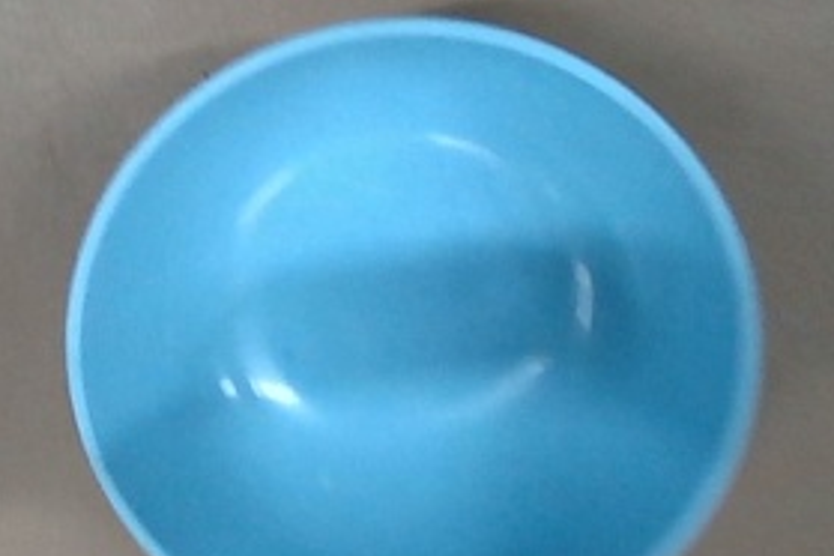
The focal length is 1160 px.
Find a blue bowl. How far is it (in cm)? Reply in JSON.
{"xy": [417, 303], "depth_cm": 25.9}
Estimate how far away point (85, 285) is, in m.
0.23
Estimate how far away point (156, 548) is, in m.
0.23
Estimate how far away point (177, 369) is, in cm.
24.9
